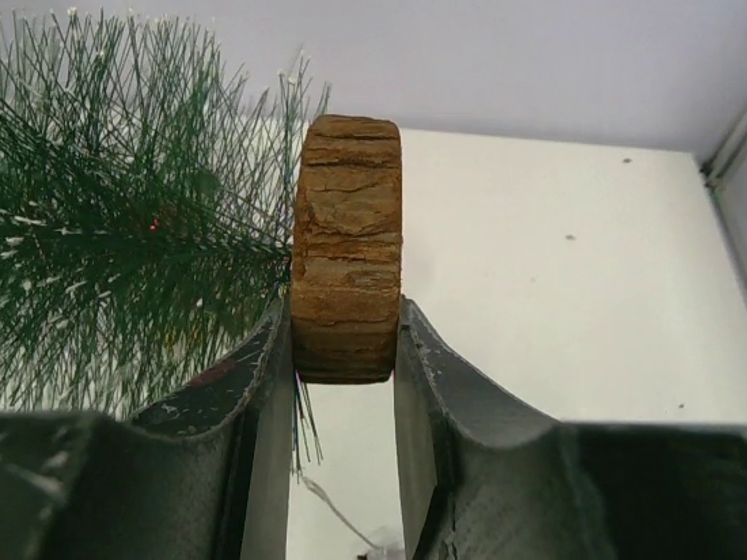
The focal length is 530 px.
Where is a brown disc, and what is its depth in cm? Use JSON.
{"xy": [345, 282], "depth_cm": 12.2}
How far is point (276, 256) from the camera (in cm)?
16.4
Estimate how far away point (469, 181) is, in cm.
72.9
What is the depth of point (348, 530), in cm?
45.8
